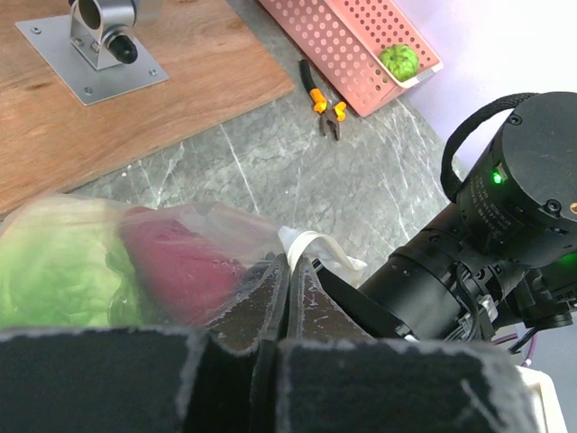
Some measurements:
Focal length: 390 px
**Pick the nearer of the spot at (126, 160) and the spot at (570, 174).**
spot at (570, 174)

**Next: depth of the spot at (383, 111) minus depth of the spot at (368, 252). [centimetres]**
15.8

**Give the depth of the spot at (47, 35) relative to the camera. [centimetres]**
38.3

**If I'm looking through this camera, how far away is the spot at (544, 412) (centimetres)?**
11.3

